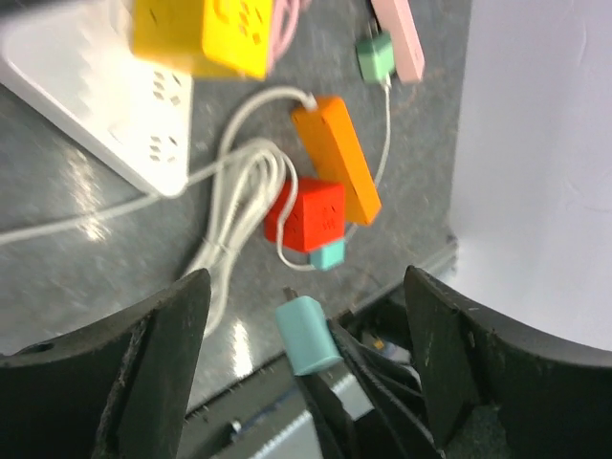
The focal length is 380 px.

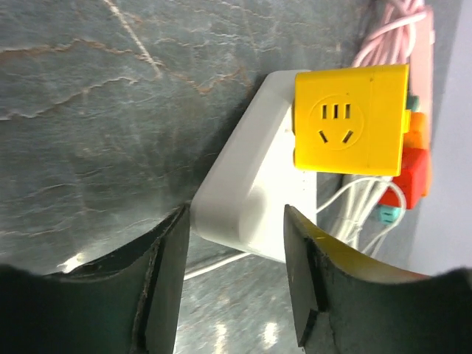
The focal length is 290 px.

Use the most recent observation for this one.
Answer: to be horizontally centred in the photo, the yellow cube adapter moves left.
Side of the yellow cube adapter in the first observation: left.
